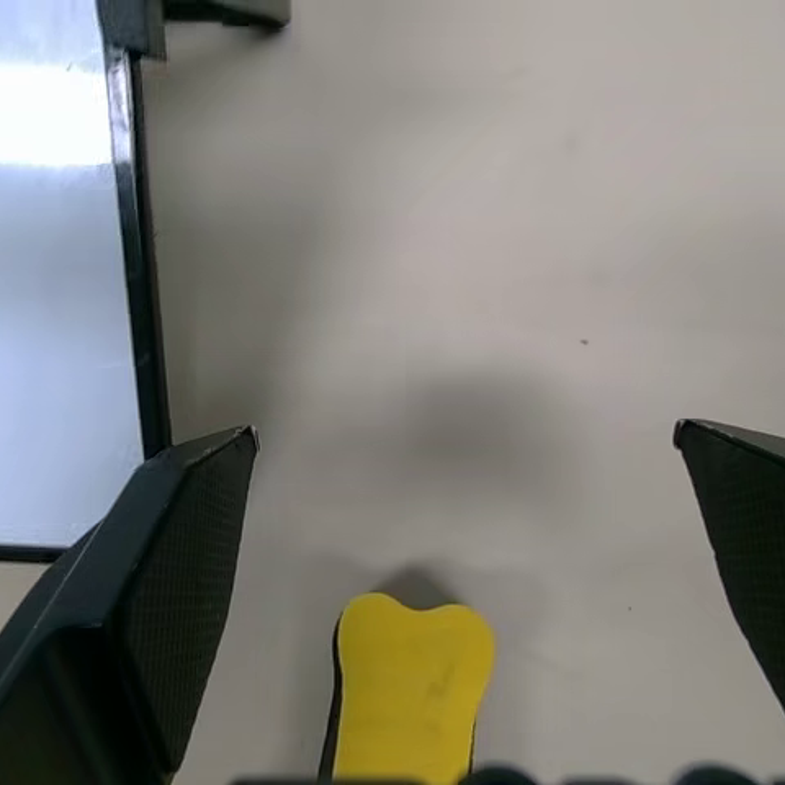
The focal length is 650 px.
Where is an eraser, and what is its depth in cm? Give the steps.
Location: (412, 686)
Edges: (334, 685), (482, 702)
Size in the image = sqrt((482 - 334)^2 + (702 - 685)^2) = 149 px
Physical size ≈ 3.3 cm
Depth = focal length * physical size / size in the image = 650 * 3.3 / 149 = 14.4 cm
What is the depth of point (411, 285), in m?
0.16
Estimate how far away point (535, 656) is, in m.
0.16
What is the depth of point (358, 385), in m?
0.16
